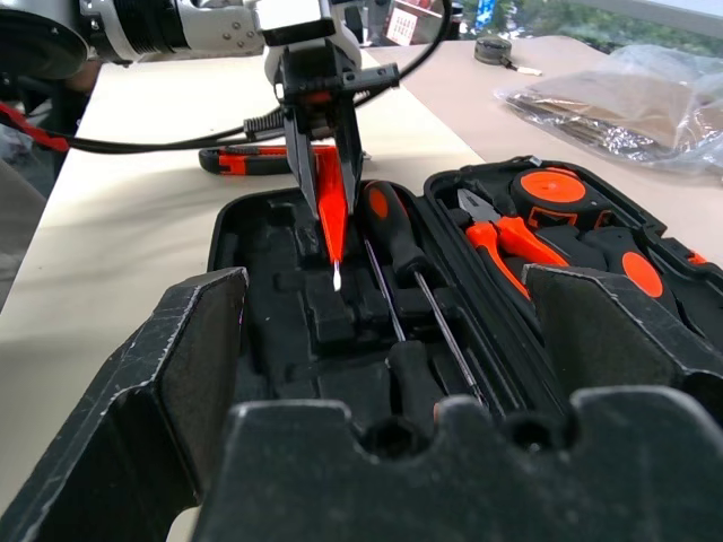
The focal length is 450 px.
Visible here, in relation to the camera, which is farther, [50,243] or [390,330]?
[50,243]

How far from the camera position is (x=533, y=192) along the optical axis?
314 millimetres

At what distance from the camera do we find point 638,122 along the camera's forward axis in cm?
42.3

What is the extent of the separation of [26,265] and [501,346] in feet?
0.998

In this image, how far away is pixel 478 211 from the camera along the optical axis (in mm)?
311

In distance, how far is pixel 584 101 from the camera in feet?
1.533

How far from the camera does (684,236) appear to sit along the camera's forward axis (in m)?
0.329

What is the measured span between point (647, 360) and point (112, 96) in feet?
2.031

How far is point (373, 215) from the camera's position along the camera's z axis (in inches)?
11.56

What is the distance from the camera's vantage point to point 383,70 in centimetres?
27.8

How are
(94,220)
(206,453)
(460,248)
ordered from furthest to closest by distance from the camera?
(94,220) > (460,248) > (206,453)

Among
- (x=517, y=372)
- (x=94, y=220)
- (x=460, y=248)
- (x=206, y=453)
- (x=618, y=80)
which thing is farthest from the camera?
(x=618, y=80)

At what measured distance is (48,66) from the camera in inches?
11.33

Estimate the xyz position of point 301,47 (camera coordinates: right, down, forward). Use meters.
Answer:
(-0.033, -0.130, 0.263)

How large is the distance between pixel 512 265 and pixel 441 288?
0.173 ft

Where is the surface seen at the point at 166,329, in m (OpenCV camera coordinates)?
(-0.028, 0.009, 0.065)

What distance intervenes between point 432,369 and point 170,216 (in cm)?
23.6

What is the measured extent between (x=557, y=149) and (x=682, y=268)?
22.1 centimetres

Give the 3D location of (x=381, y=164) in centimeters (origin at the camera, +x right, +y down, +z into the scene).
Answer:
(2.3, -9.6, 41.2)

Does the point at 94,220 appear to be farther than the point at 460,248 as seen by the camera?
Yes

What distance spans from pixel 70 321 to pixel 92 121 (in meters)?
0.309

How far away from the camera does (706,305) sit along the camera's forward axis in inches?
9.52

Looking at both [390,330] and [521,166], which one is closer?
[390,330]
